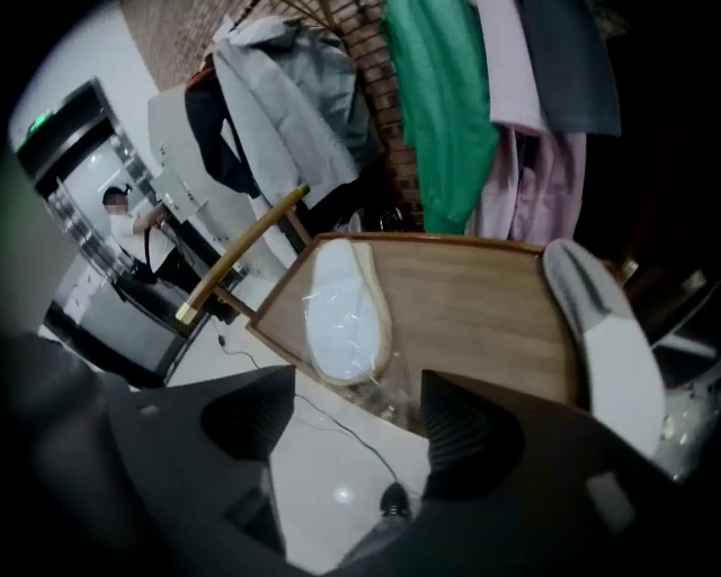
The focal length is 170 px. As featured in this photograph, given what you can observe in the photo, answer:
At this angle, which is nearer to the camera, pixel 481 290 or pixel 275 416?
pixel 275 416

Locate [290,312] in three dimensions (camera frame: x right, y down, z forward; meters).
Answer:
(-0.135, 0.051, 0.305)

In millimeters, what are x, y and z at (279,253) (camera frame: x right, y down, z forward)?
(-462, -186, 901)

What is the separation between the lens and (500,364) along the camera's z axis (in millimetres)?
148

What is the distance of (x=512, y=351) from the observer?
0.493ft

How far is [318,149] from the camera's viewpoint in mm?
422

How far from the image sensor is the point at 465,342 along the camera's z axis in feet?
0.593

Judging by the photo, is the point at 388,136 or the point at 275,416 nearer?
the point at 275,416

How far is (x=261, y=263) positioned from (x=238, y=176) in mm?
1045

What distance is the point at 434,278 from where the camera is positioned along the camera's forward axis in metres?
0.249

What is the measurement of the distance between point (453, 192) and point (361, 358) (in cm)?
30.6

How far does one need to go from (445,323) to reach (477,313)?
44mm

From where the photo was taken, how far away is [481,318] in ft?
0.619

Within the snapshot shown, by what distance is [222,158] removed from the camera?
42.4 centimetres

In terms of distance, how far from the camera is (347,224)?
2.703 ft

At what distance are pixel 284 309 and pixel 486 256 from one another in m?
0.373

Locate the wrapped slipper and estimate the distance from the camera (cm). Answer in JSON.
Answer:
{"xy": [345, 310], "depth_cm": 17.3}

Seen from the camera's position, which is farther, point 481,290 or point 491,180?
point 491,180
